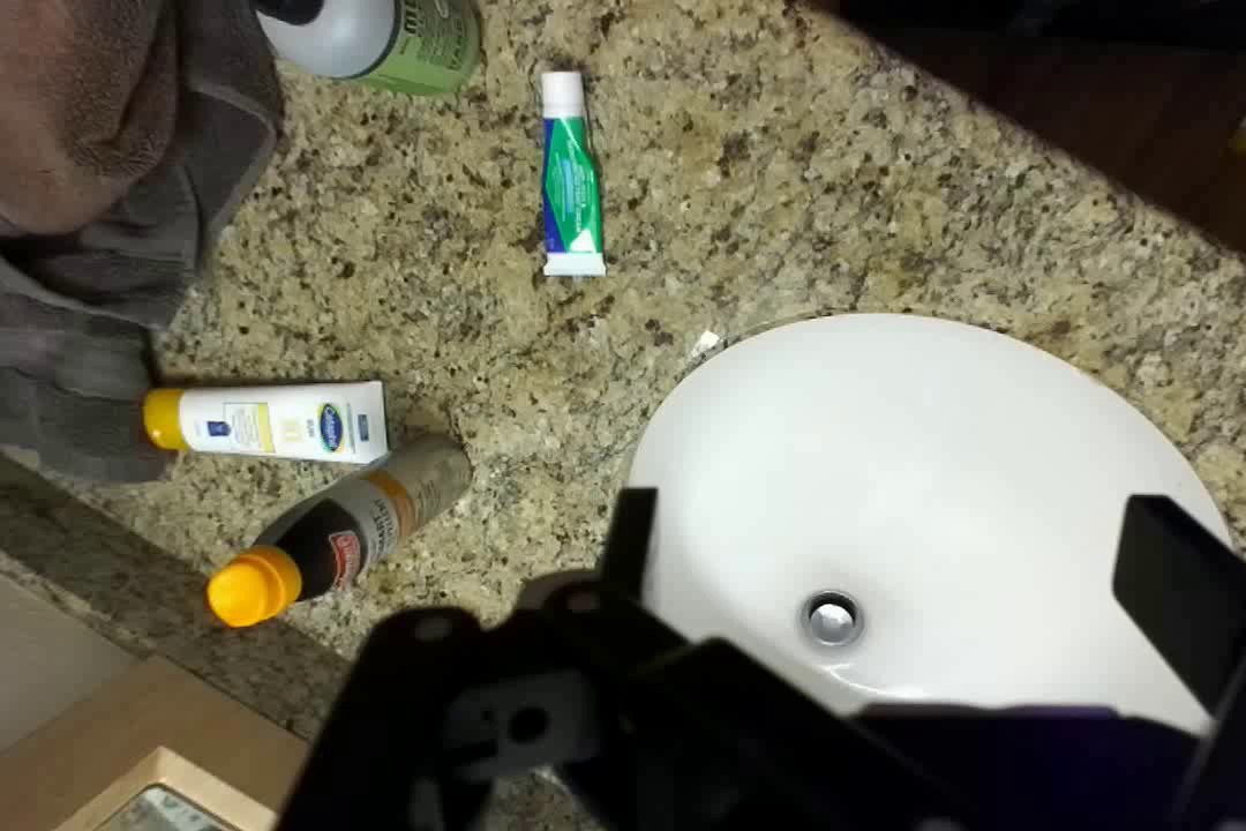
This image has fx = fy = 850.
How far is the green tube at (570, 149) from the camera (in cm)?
48.8
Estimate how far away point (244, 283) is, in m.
0.575
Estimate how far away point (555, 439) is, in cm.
57.0
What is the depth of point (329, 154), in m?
0.539
